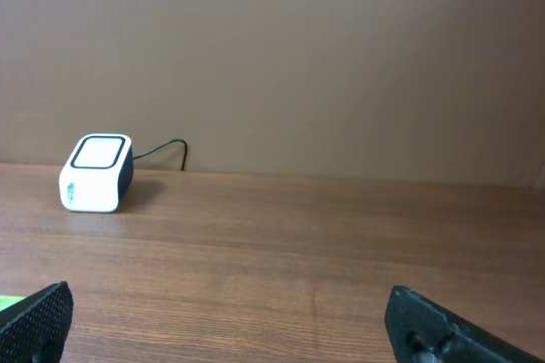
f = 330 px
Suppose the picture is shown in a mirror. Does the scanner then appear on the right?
yes
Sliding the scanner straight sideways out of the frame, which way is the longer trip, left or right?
right
